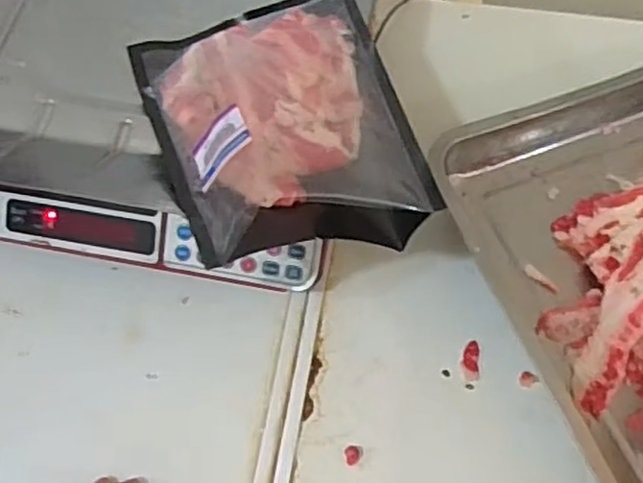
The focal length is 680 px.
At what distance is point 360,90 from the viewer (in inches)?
21.22

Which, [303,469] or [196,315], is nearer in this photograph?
[303,469]

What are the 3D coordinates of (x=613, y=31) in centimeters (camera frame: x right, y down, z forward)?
(30.5, -22.1, 73.1)

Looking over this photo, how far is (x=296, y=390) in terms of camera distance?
1.817ft

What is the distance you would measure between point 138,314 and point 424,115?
340 mm

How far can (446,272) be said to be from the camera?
0.584 meters

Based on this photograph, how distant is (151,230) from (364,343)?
20.1 centimetres

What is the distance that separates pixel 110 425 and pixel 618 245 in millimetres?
442

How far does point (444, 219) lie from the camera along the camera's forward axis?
58.6 cm

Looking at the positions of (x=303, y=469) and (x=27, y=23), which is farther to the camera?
(x=27, y=23)

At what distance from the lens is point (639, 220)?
22.98 inches

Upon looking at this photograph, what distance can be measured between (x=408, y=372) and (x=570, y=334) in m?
0.136

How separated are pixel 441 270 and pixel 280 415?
182 millimetres

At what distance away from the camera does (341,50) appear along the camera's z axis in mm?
547

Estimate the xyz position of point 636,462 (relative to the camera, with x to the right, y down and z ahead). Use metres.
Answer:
(0.234, 0.165, 0.526)

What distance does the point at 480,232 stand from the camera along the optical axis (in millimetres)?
578

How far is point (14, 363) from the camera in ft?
1.826

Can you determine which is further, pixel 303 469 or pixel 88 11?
pixel 88 11

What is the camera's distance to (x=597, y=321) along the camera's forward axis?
0.571 m

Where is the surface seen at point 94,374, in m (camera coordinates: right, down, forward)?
(-0.191, 0.111, 0.554)

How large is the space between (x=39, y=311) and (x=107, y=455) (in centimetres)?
14.0
